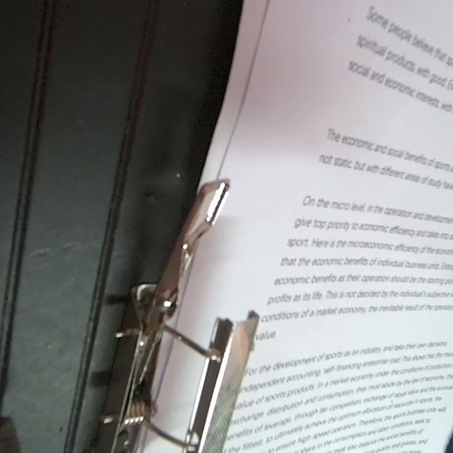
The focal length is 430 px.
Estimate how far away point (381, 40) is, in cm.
12.4
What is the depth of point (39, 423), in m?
0.111
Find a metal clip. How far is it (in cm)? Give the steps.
Location: (154, 299)
Endpoints: (113, 368), (235, 403)
Size in pixels = √((235 − 113)² + (403 − 368)²) = 127 px
Physical size ≈ 3.4 cm
Depth = focal length × physical size / size in pixels = 430 × 3.4 / 127 = 11.5 cm
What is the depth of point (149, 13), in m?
0.089
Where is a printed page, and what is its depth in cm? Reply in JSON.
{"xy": [434, 91], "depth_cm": 14.4}
